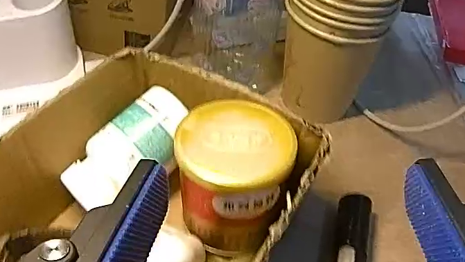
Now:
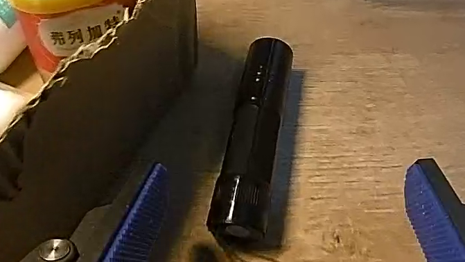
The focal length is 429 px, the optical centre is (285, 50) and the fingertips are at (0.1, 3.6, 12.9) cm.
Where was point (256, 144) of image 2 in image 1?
out of view
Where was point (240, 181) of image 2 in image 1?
out of view
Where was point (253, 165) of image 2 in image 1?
out of view
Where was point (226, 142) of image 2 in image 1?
out of view
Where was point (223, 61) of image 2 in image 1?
[316, 203]
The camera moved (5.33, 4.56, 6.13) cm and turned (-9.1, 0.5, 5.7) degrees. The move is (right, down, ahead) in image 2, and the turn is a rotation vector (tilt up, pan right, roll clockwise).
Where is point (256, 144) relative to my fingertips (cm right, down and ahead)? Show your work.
Match in image 1: out of view, so can't triangulate
Depth by eye ~ 15.0 cm
Right of the camera = (x - centre x) * depth / focal length = (256 - 285) * 15.0 / 429 = -1.0 cm
Down from the camera = (y - centre y) * depth / focal length = (144 - 50) * 15.0 / 429 = 3.3 cm
From the fingertips = (right, down, depth) - fingertips = (-1.0, 3.3, 15.0) - (0.1, 3.6, 12.9) = (-1.1, -0.3, 2.1) cm
If I closed now, would that point be between the fingertips? no
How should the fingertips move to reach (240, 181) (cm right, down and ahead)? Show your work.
Match in image 1: out of view, so can't triangulate
Depth by eye ~ 13.9 cm
Right of the camera ~ -1.5 cm
Down from the camera ~ 4.4 cm
From the fingertips = (right, down, depth) - fingertips = (-1.5, 4.4, 13.9) - (0.1, 3.6, 12.9) = (-1.6, 0.8, 1.0) cm
If I closed now, would that point be between the fingertips? maybe
